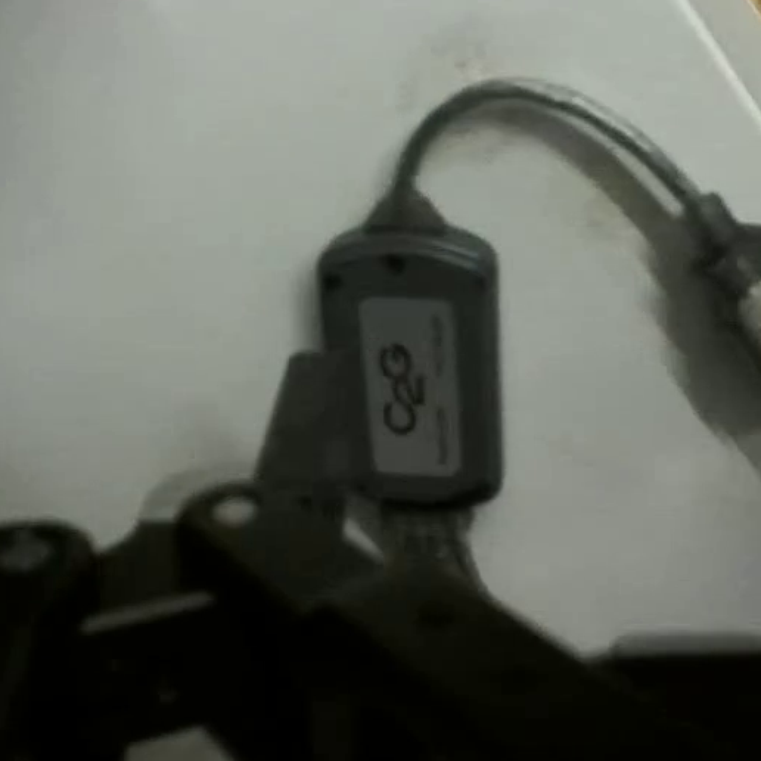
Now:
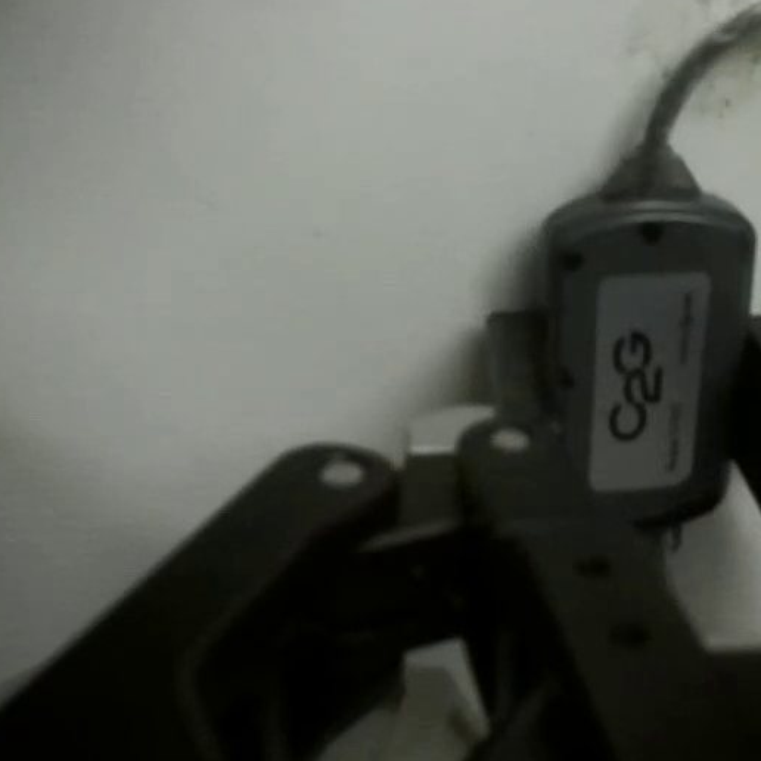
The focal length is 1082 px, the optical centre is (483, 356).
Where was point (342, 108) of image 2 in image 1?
[174, 151]
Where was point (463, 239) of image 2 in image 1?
[283, 259]
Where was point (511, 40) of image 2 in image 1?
[306, 94]
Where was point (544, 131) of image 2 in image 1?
[340, 170]
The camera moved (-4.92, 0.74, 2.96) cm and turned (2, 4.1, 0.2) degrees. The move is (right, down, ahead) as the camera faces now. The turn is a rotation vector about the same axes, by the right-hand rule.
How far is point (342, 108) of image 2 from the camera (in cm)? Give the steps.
Same point in image 1: (174, 151)
Lens distortion: small
Corrected for the turn = (174, 151) rotated by (-2, -4.1, -0.2) degrees = (90, 187)
Shift in x = 90 − 342 = -252 px
Pixels from centre = 90 − 483 = -393 px
Depth = (focal length × move right − pixels from centre × move ahead) / shift = (1082 × (-4.92) − (-393) × 2.96) / (-252) = (-5323.44 − (-1163.28)) / (-252) = -4160.16 / (-252) = 16.5 cm
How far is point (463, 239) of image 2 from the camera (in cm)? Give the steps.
Same point in image 1: (283, 259)
Lens distortion: small
Corrected for the turn = (283, 259) rotated by (-2, -4.1, -0.2) degrees = (202, 297)
Shift in x = 202 − 463 = -261 px
Pixels from centre = 202 − 483 = -281 px
Depth = (focal length × move right − pixels from centre × move ahead) / shift = (1082 × (-4.92) − (-281) × 2.96) / (-261) = (-5323.44 − (-831.76)) / (-261) = -4491.68 / (-261) = 17.2 cm
